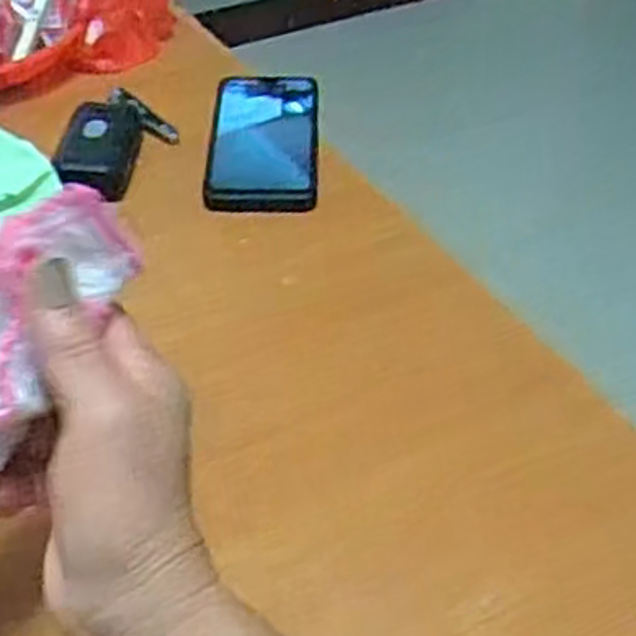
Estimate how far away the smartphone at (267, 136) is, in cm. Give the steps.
Edge pixels: (260, 76), (260, 212)
Real span parallel to the image plane: about 9.6 cm
Span in the image = 212 - 76 = 136 px
Focal length: about 1010 px
Depth = focal length * real span / span in the image = 1010 * 9.6 / 136 = 71.3 cm
